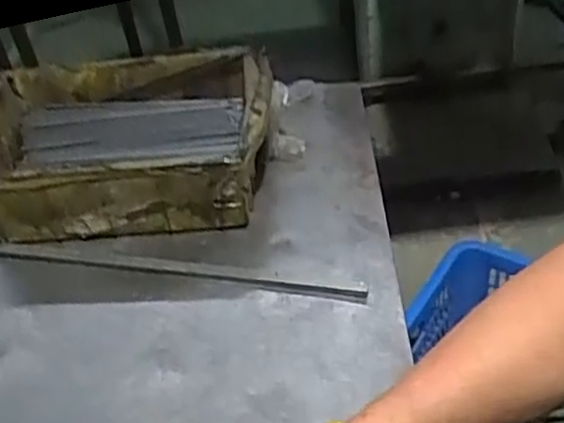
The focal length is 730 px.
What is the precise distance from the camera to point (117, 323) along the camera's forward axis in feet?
1.768

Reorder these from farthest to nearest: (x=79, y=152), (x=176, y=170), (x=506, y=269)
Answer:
1. (x=506, y=269)
2. (x=79, y=152)
3. (x=176, y=170)

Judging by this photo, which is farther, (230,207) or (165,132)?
(165,132)

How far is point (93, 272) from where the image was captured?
1.893ft

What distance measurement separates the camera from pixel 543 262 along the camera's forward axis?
414 millimetres

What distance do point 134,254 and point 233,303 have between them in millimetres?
97

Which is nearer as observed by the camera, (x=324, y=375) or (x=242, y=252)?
(x=324, y=375)

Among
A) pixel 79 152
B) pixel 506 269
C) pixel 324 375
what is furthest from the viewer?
pixel 506 269

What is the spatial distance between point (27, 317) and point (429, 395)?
0.317m

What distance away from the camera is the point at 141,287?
559 millimetres

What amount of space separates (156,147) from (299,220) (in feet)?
0.471

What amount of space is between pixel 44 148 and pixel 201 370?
0.919ft

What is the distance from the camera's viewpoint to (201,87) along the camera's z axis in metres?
0.696

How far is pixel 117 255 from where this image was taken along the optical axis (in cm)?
58.8

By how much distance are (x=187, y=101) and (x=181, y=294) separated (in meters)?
0.202

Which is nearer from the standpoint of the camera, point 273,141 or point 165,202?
point 165,202

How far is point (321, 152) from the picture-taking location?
2.174ft

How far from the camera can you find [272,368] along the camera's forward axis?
1.637 ft

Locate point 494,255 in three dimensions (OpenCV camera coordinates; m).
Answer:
(0.328, 0.067, 1.119)

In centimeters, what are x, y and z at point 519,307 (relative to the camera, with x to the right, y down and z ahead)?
(13.3, 5.4, 40.7)

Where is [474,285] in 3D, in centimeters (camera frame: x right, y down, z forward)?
(30.4, 11.7, 114.9)

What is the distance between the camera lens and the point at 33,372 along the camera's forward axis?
0.512m

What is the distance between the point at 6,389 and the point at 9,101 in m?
0.301
